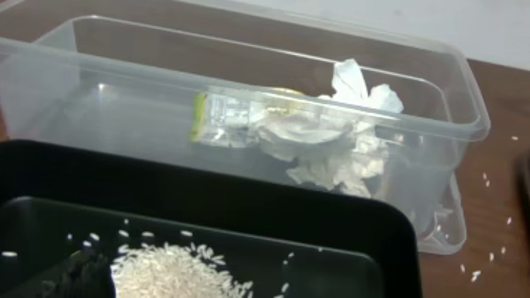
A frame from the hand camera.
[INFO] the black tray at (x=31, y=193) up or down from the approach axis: down
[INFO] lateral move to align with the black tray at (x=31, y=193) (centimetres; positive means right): -18.7
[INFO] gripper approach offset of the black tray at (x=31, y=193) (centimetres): 17.4
